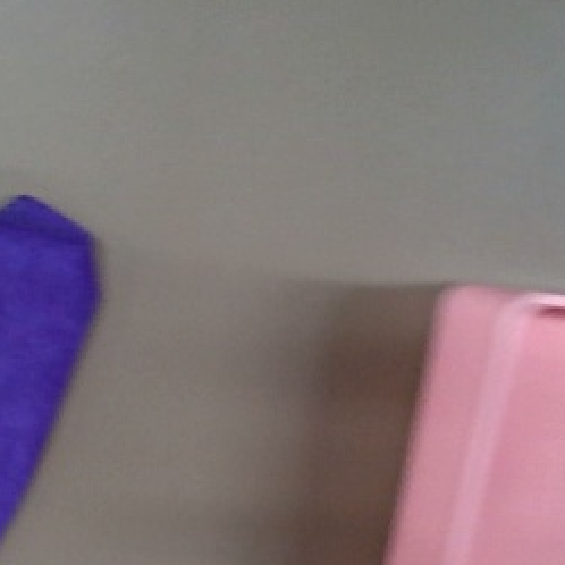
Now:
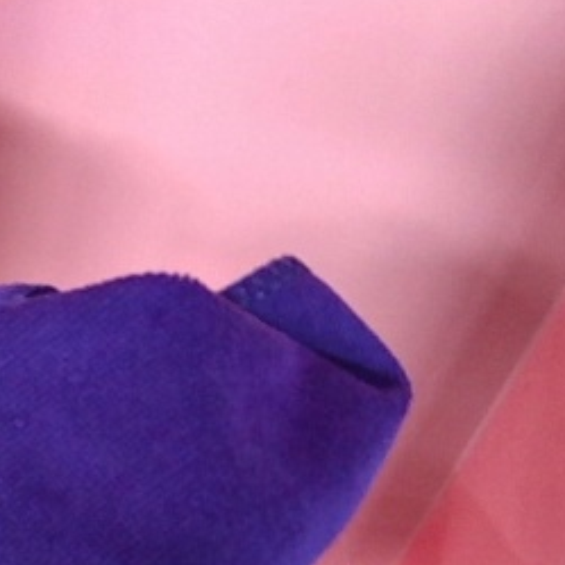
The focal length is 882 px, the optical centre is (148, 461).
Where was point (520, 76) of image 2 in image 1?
out of view
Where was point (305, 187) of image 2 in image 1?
out of view
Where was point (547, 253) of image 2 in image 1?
out of view
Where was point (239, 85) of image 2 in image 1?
out of view
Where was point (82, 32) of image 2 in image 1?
[504, 434]
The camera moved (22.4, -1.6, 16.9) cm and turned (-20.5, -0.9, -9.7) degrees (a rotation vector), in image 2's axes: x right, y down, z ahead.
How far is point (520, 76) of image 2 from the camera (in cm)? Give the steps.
Same point in image 1: out of view, so can't triangulate
Estimated depth ≈ 25.3 cm
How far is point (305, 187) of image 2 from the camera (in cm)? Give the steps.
Same point in image 1: out of view, so can't triangulate
Estimated depth ≈ 27.7 cm
